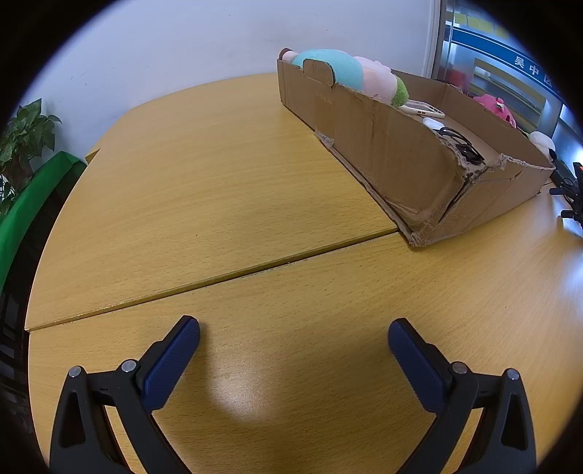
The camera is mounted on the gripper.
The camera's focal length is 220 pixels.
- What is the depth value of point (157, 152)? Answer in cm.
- Around 23.0 cm.
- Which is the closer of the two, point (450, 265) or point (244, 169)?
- Point (450, 265).
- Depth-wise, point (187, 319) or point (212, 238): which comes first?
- Point (187, 319).
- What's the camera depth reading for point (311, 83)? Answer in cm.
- Around 19.8 cm.
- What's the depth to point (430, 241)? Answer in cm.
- Around 13.8 cm.
